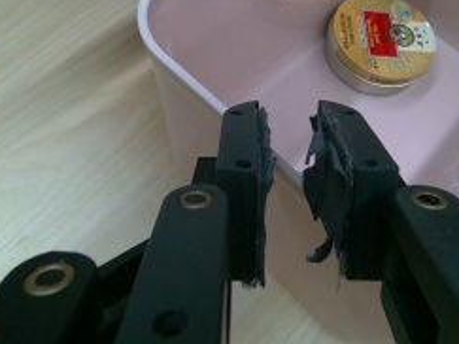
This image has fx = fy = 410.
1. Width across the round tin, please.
Approximately 2.6 inches.
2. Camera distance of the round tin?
Approximately 10.4 inches.
